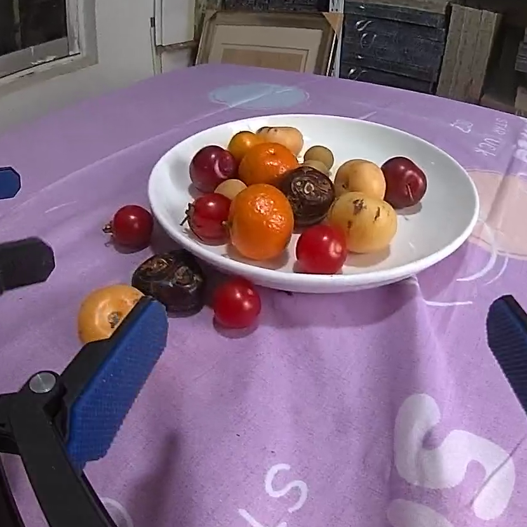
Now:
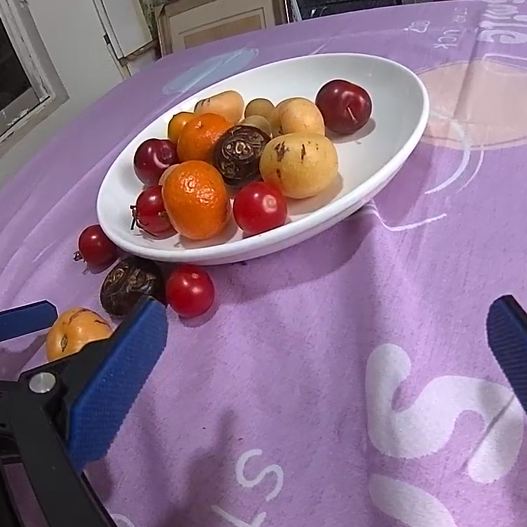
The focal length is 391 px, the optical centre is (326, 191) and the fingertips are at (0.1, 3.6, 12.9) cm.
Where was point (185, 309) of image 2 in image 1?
[229, 319]
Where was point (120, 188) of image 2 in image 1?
[168, 180]
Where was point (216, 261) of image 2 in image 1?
[267, 284]
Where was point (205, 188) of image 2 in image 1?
[278, 215]
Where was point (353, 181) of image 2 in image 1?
[400, 252]
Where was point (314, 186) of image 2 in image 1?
[374, 246]
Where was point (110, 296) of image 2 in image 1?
[149, 282]
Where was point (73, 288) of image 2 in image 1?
[92, 257]
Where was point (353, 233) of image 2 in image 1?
[395, 296]
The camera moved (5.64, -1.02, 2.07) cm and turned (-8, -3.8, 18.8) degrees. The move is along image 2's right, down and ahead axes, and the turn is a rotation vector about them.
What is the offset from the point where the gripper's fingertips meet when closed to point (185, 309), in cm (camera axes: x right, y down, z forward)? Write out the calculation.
In image 1: (229, 319)
Lens distortion: too large to triangulate
Depth by eye ≈ 18.8 cm
Right of the camera ≈ -7.4 cm
Down from the camera ≈ 6.1 cm
From the fingertips = (right, down, depth) - fingertips = (-7.4, 6.1, 18.8) - (0.1, 3.6, 12.9) = (-7.5, 2.5, 5.9) cm
Would closing now pinch that exact spot? no
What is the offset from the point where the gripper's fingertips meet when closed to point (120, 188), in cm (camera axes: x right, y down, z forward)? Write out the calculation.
In image 1: (168, 180)
Lens distortion: too large to triangulate
Depth by eye ≈ 28.6 cm
Right of the camera ≈ -16.8 cm
Down from the camera ≈ -0.3 cm
From the fingertips = (right, down, depth) - fingertips = (-16.8, -0.3, 28.6) - (0.1, 3.6, 12.9) = (-16.9, -3.9, 15.7) cm
Would closing now pinch that exact spot? no
